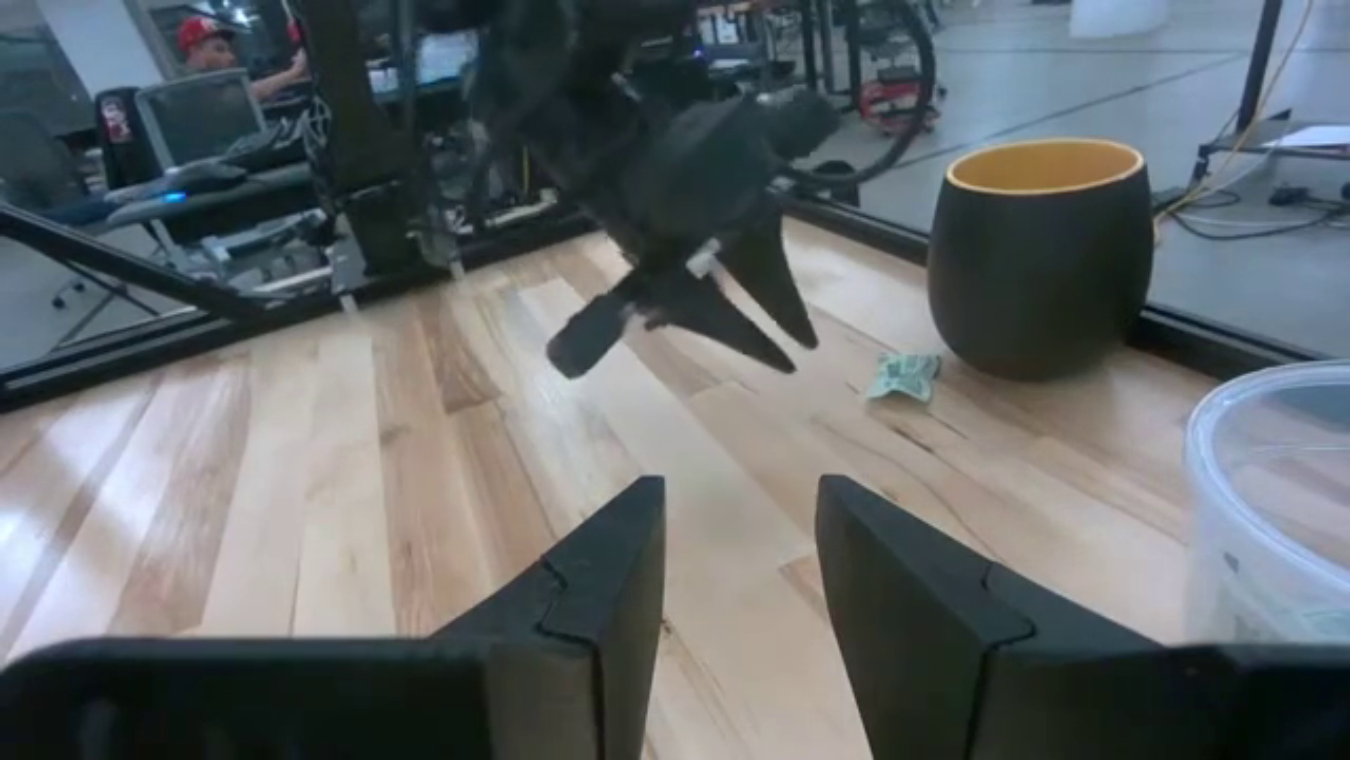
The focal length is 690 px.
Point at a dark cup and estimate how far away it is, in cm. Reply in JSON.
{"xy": [1043, 224], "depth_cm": 30.7}
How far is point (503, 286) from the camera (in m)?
0.65
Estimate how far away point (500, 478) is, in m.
0.38
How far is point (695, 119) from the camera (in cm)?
28.1
